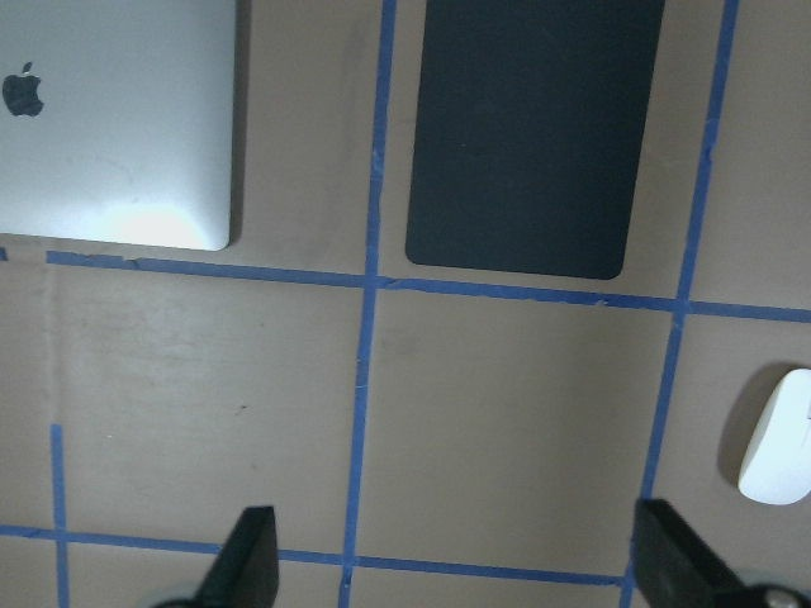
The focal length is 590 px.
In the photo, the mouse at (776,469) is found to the right of the gripper.
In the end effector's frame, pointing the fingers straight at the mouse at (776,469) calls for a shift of 273 mm to the right and 103 mm down.
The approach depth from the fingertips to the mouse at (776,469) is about 287 mm.
